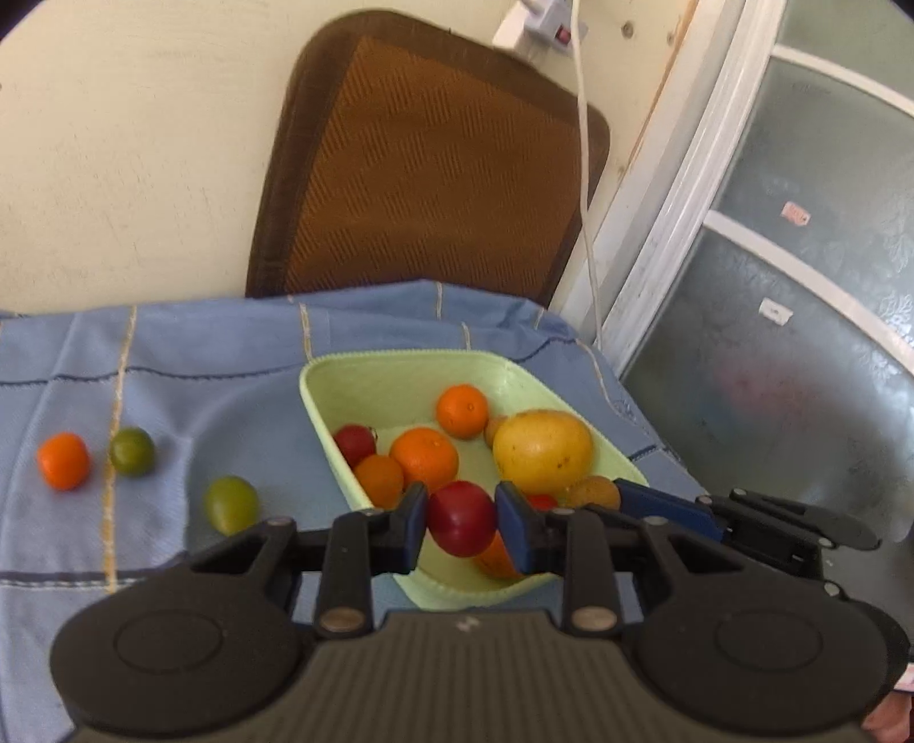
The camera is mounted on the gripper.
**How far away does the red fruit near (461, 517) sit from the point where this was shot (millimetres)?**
That's 138 millimetres.

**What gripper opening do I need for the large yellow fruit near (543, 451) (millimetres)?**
63 millimetres wide.

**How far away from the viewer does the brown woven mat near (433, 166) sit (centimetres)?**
Maybe 35.5 centimetres.

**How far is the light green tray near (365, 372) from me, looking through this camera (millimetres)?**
264 millimetres or so.

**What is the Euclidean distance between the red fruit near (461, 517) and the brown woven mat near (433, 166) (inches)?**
I'd say 13.1 inches.

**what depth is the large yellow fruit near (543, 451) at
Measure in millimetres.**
237 millimetres, roughly.

